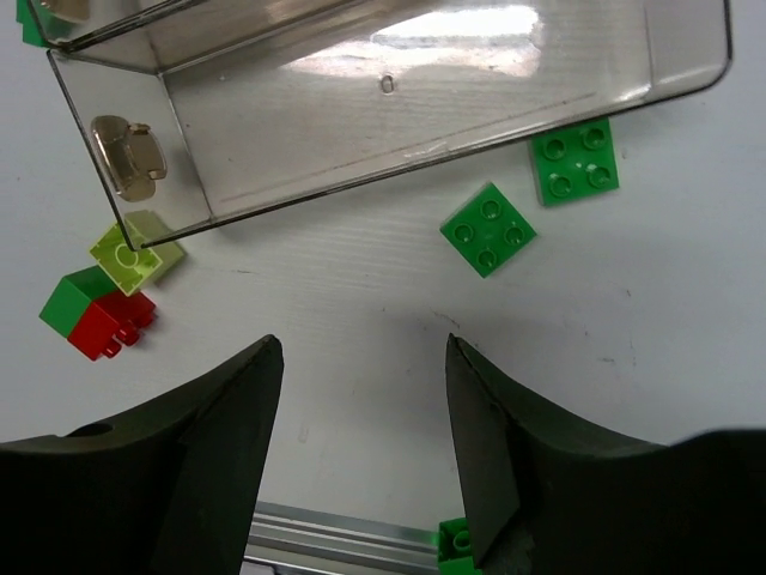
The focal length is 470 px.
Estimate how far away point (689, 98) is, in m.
0.200
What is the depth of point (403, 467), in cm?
28.2
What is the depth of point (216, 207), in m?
0.250
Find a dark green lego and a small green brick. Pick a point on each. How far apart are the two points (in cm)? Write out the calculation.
Dark green lego: pixel (459, 554), depth ≈ 26.7 cm
Small green brick: pixel (487, 230), depth ≈ 21.3 cm
Gap in the image plane ≈ 17.8 cm
Depth gap = 26.7 - 21.3 = 5.4 cm
Straight-line distance = sqrt(gap in the image plane^2 + depth gap^2) = sqrt(17.8^2 + 5.4^2) = 18.6 cm
